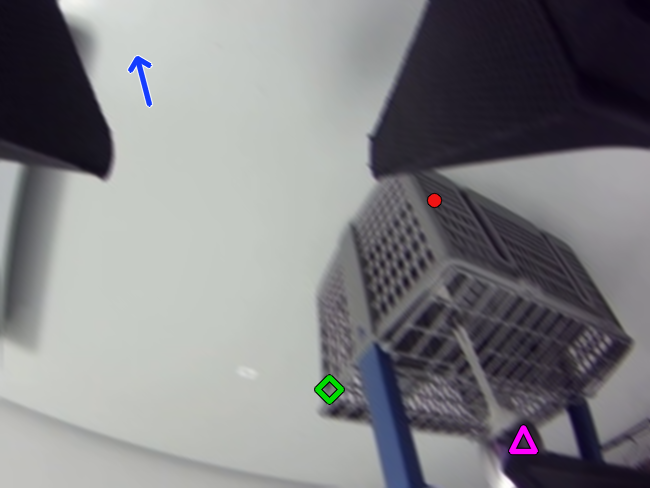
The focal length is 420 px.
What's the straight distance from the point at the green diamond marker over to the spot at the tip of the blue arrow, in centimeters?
24.0
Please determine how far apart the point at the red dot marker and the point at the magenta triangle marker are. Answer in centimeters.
14.2
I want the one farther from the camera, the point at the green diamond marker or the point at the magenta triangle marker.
point at the green diamond marker
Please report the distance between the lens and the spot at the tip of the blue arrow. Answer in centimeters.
22.6
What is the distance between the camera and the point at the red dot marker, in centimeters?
24.4
